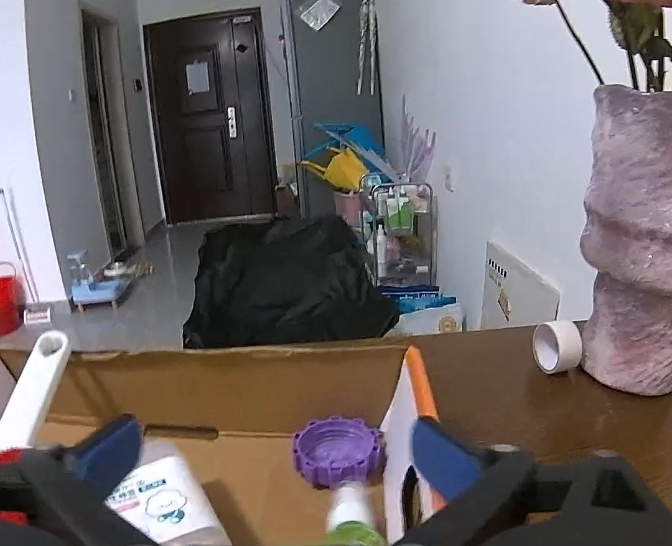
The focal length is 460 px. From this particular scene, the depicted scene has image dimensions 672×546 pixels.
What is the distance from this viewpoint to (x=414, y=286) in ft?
6.090

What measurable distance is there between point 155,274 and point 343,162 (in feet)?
4.998

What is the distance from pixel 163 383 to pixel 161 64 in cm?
459.0

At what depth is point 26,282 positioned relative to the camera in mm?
2352

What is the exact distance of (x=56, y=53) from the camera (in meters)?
2.329

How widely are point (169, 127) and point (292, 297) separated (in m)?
3.571

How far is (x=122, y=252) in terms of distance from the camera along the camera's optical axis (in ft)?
11.309

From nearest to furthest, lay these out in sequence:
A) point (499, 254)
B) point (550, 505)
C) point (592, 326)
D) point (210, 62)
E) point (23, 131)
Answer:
point (550, 505) → point (592, 326) → point (499, 254) → point (23, 131) → point (210, 62)

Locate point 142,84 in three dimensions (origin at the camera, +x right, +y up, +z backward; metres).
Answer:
(-1.812, 1.872, -3.971)

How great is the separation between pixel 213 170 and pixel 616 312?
446.7cm

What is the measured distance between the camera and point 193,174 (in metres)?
4.418

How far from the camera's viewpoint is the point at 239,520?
0.773 ft

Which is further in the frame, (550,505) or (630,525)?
(550,505)

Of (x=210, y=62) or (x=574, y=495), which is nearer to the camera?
(x=574, y=495)

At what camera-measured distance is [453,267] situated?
171.7 centimetres

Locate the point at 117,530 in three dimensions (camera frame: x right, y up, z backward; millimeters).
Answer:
(-31, -37, -54)

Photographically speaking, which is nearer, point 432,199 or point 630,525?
point 630,525

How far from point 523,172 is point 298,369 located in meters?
0.991

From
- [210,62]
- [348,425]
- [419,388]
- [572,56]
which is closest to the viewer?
[419,388]

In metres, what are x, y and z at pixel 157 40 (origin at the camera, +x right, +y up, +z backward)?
(-1.684, 2.355, -3.941)

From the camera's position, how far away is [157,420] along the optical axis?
1.025 ft

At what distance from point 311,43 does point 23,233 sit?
205.9 centimetres

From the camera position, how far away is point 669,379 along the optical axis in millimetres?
313
